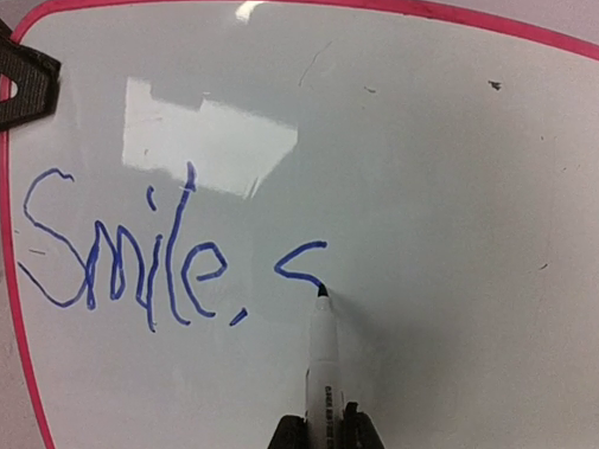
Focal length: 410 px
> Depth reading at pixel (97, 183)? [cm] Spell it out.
Fourteen centimetres.
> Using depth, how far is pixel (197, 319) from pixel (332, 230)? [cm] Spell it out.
Six centimetres.
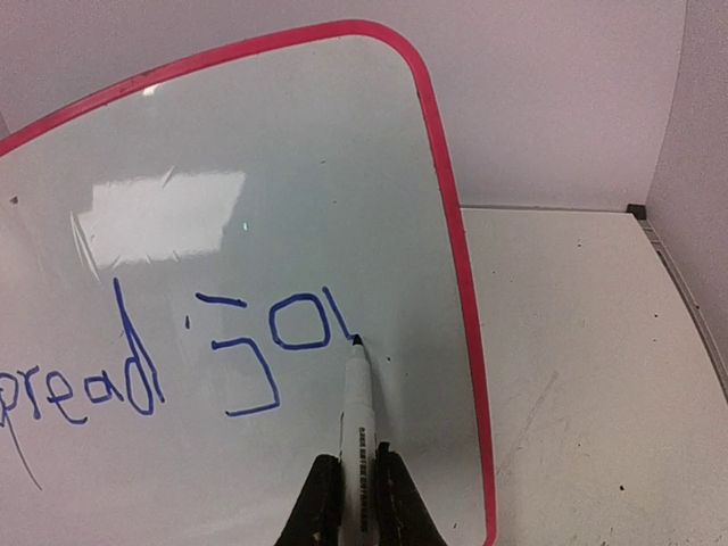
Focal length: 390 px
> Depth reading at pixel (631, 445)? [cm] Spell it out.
Twenty-three centimetres.
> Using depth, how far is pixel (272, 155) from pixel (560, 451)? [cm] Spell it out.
Twenty-eight centimetres.
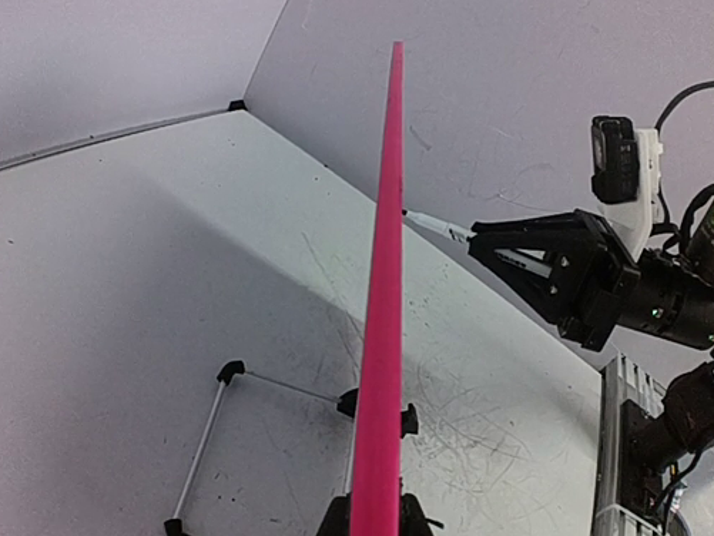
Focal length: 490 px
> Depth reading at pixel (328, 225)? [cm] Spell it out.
Sixty-one centimetres.
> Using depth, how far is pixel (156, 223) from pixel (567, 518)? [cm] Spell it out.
Fifty-two centimetres.
